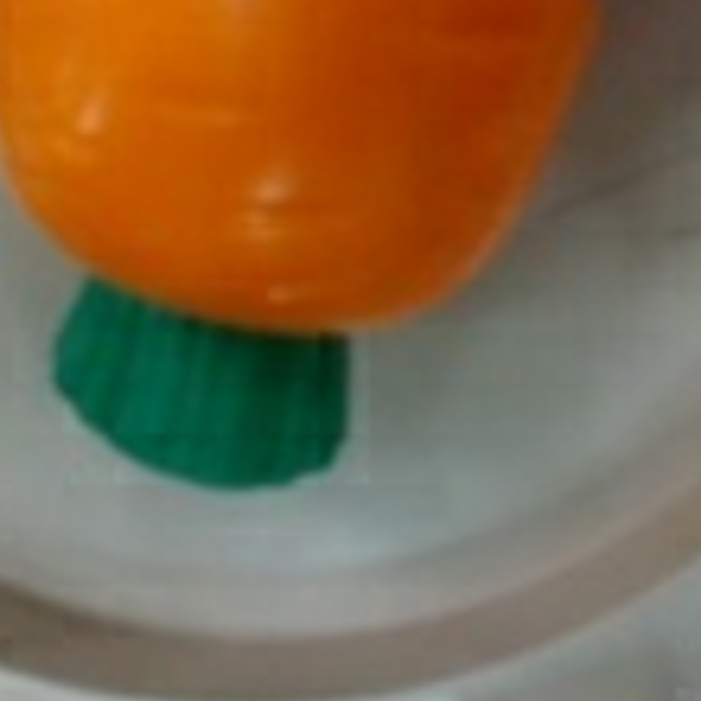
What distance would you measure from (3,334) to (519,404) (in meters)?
0.047

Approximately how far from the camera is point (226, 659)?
93 mm

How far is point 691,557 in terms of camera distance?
8.8 centimetres

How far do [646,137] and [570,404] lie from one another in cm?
2.4

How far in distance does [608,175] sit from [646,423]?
23 mm

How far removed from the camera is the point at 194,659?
93 mm

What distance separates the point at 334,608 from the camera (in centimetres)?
9.3

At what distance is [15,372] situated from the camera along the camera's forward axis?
9.0 cm

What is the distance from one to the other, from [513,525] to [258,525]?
25 millimetres

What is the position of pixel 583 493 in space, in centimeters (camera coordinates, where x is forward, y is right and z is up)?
(8.9, 2.2, -1.3)

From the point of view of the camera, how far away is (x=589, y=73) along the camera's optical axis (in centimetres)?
8.4

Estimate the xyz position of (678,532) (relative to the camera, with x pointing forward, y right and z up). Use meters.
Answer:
(0.088, 0.030, -0.017)

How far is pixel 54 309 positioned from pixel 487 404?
0.132ft

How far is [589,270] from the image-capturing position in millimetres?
87

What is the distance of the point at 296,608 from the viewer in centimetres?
9.4

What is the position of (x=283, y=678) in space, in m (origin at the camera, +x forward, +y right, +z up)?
(0.090, -0.006, -0.031)

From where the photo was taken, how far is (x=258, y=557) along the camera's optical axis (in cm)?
9.4

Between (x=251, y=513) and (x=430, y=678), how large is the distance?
2.3 centimetres
